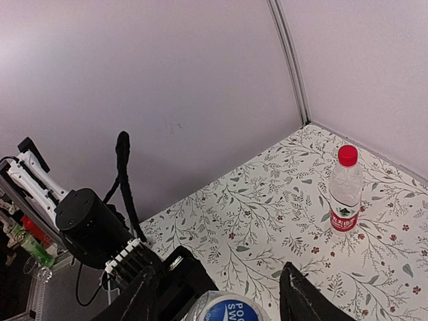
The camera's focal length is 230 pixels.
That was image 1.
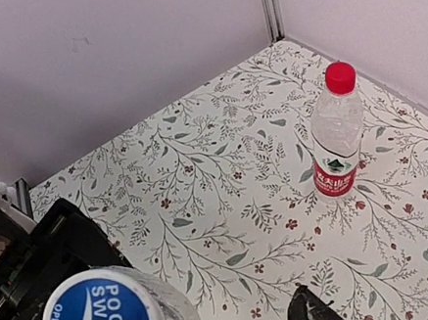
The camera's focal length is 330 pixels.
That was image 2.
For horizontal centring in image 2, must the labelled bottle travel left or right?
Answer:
left
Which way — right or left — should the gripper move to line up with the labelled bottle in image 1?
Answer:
right
